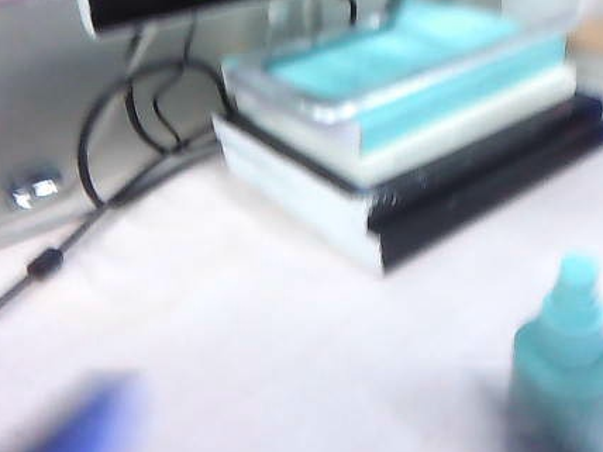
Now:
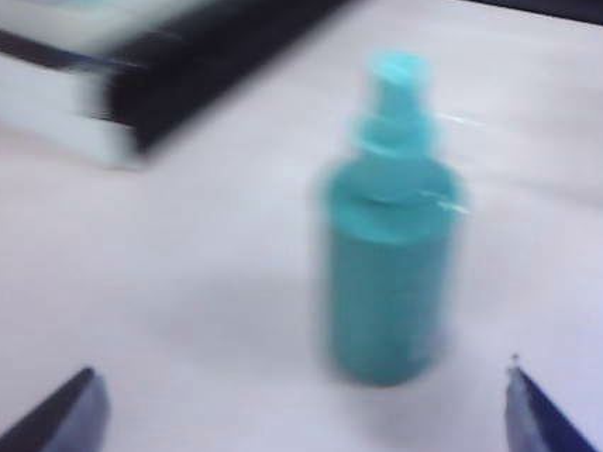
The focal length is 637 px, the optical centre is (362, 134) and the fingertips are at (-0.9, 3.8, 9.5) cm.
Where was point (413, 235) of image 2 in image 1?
[575, 393]
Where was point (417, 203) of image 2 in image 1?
[581, 368]
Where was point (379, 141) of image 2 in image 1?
[554, 319]
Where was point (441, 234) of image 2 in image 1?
[601, 395]
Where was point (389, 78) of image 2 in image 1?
[565, 278]
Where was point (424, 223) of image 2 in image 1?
[587, 385]
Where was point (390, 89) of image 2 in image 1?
[568, 289]
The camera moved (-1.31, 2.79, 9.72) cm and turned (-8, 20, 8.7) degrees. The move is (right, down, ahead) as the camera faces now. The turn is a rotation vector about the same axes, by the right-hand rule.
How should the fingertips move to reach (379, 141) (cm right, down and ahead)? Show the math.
Match in image 1: (554, 319)
Lens distortion: small
Without the rotation = (554, 319) rotated by (8, -20, -8.7) degrees = (342, 207)
Parallax in y = 207 − 141 = 66 px
Pixels from centre = 207 − 134 = 73 px
Depth = (focal length × move down − pixels from centre × move ahead) ÷ parallax = (637 × 2.79 − 73 × 9.72) ÷ 66 = (1777.23 − 709.56) ÷ 66 = 1067.67 ÷ 66 = 16.2 cm
Right of the camera = (x − centre x) × depth ÷ focal length = (379 − 362) × 16.2 ÷ 637 = 0.4 cm
Down from the camera = (y − centre y) × depth ÷ focal length = (141 − 134) × 16.2 ÷ 637 = 0.2 cm
From the fingertips = (right, down, depth) − fingertips = (0.4, 0.2, 16.2) − (-0.9, 3.8, 9.5) = (1.3, -3.6, 6.7) cm
Would the fingertips close on that exact spot? no
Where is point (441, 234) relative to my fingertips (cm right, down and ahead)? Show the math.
Match in image 1: (601, 395)
Lens distortion: too large to triangulate
Depth ≈ 18.4 cm
Right of the camera = (x − centre x) × depth ÷ focal length = (441 − 362) × 18.4 ÷ 637 = 2.3 cm
Down from the camera = (y − centre y) × depth ÷ focal length = (234 − 134) × 18.4 ÷ 637 = 2.9 cm
From the fingertips = (right, down, depth) − fingertips = (2.3, 2.9, 18.4) − (-0.9, 3.8, 9.5) = (3.2, -0.9, 8.9) cm
Would the fingertips close on that exact spot? no
